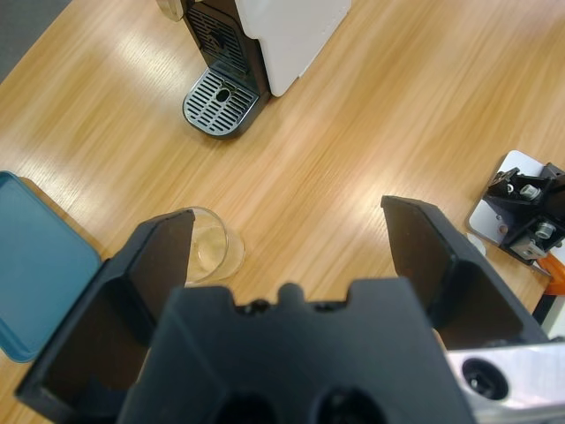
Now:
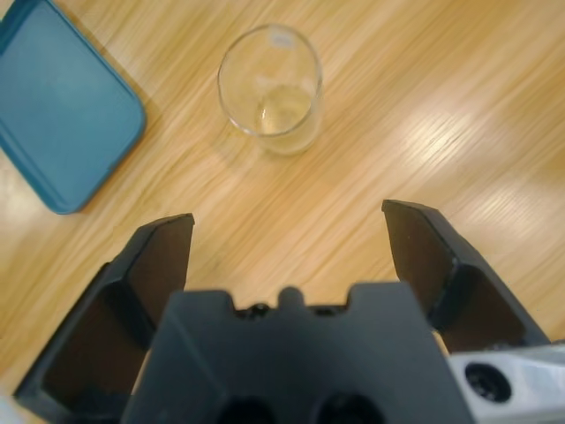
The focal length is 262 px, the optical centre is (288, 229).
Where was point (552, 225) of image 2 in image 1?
hidden
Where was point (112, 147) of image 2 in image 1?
[71, 295]
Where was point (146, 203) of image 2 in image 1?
hidden
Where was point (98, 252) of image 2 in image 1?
hidden
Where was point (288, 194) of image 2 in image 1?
hidden
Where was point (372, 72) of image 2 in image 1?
[276, 210]
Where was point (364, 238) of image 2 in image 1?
hidden
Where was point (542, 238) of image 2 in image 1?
hidden
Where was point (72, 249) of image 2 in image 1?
hidden
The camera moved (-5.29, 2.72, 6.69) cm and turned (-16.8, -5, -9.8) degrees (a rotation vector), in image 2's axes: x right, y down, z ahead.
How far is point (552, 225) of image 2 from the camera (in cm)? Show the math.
Same point in image 1: hidden, so can't triangulate
Estimated depth ~ 22.7 cm
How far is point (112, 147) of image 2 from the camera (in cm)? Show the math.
Same point in image 1: (71, 295)
Lens distortion: small
Corrected for the turn = (71, 295) rotated by (16.8, 5, 9.8) degrees = (108, 182)
Parallax in y = 182 - 147 = 35 px
Pixels from centre = 182 - 229 = -47 px
Depth = (focal length * move down - pixels from centre * move ahead) / parallax = (262 * 2.72 - (-47) * 6.69) / 35 = (712.64 - (-314.43)) / 35 = 1027.07 / 35 = 29.3 cm
